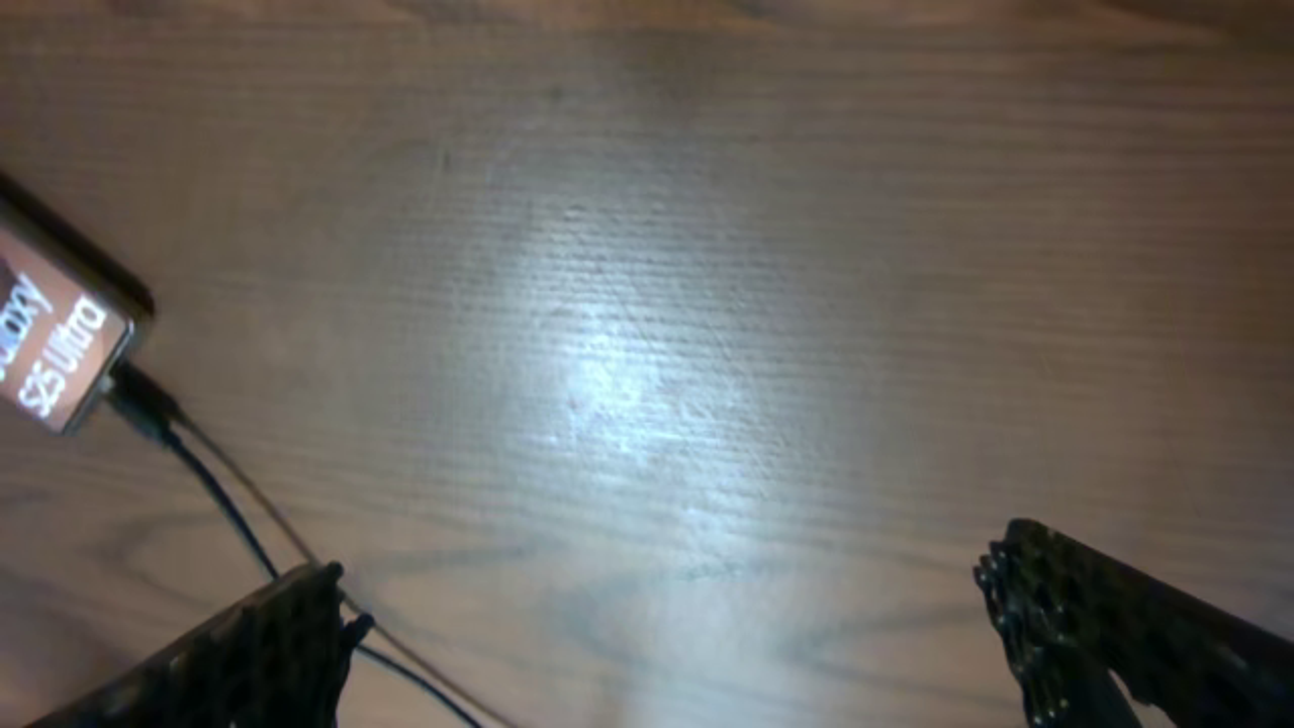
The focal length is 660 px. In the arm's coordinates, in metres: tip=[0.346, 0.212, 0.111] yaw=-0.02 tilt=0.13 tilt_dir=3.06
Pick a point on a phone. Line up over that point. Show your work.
Phone: at (73, 302)
Where the gripper would land: (693, 317)
Error right in the image ≈ -0.205 m
Error up in the image ≈ 0.000 m
Image right, in the arm's axes = (cos(yaw), sin(yaw)) = (cos(-0.02), sin(-0.02)) = (1.000, -0.020)
Image up, in the arm's axes = (-sin(yaw), cos(yaw)) = (0.020, 1.000)
Move = error right × image right + error up × image up = -0.205 × (1.000, -0.020) + 0.000 × (0.020, 1.000) = (-0.205, 0.004) m
New position = tip + move = (0.346, 0.212) + (-0.205, 0.004) = (0.141, 0.216) m
Distance to move = √((-0.205)² + 0.004²) = 0.205 m
Lined up before the move (within 0.02 m)? 0.205 ≥ 0.02, so no
